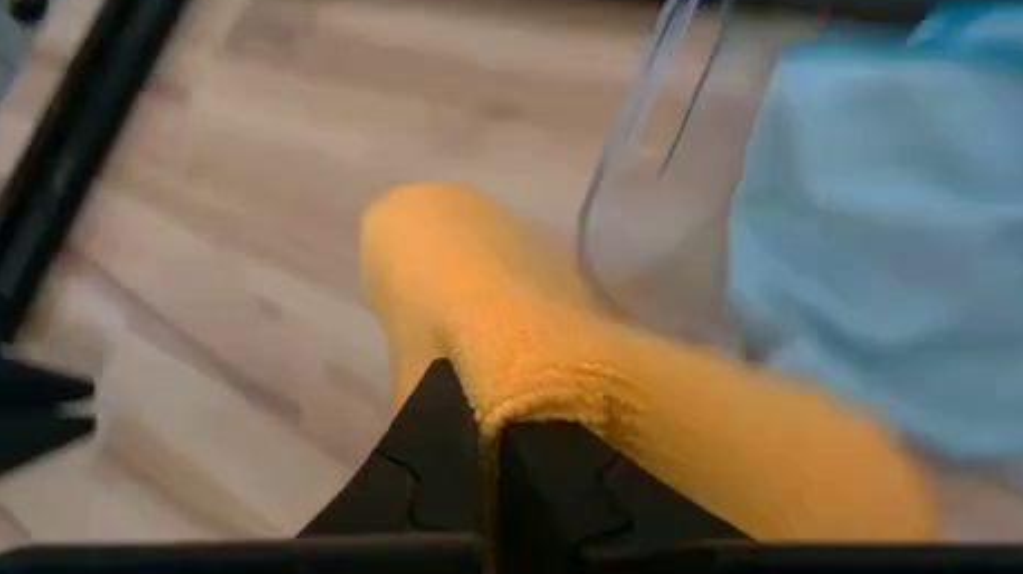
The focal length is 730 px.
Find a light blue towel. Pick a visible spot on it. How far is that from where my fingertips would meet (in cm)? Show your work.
Where the fingertips would meet: at (486, 388), depth ≈ 10.9 cm
Light blue towel: at (928, 242), depth ≈ 22.5 cm
Forward = object depth - fingertip depth = 22.5 - 10.9 = 11.6 cm
Right of the fingertips ≈ 15.0 cm
Down from the fingertips ≈ -2.6 cm
Distance = sqrt(forward^2 + right^2 + down^2) = sqrt(11.6^2 + 15.0^2 + (-2.6)^2) = 19.1 cm
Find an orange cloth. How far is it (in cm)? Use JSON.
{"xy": [606, 396], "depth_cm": 9.2}
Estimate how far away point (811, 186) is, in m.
0.251
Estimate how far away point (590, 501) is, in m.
0.065
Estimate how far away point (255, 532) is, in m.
0.353
